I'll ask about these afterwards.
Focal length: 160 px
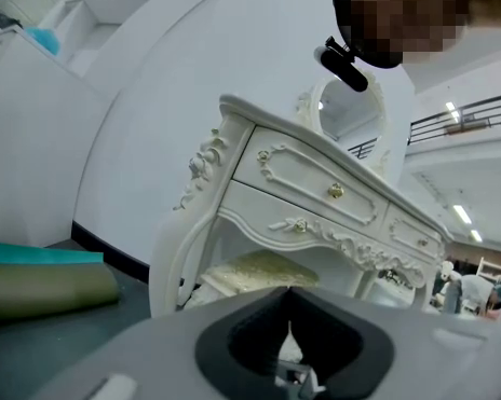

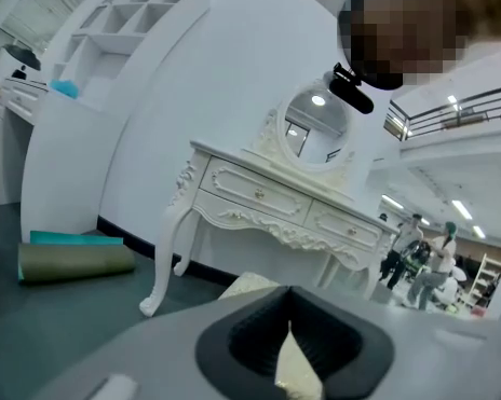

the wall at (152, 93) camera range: 914 mm
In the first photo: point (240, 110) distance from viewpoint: 292 mm
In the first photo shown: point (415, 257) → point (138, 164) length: 1134 mm
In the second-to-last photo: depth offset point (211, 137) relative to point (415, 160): -1857 mm
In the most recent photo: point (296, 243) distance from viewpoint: 578 mm
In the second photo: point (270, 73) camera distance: 908 mm
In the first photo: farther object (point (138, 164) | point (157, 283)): point (138, 164)
